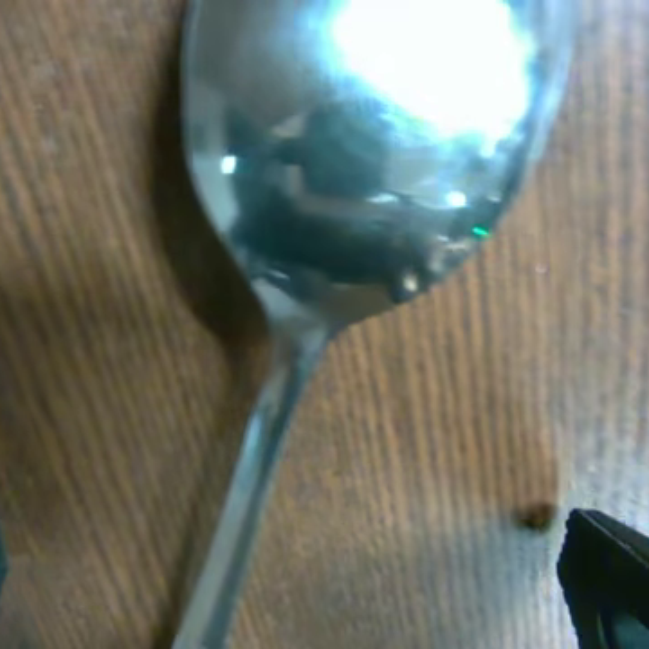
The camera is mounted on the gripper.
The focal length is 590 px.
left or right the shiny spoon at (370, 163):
Right
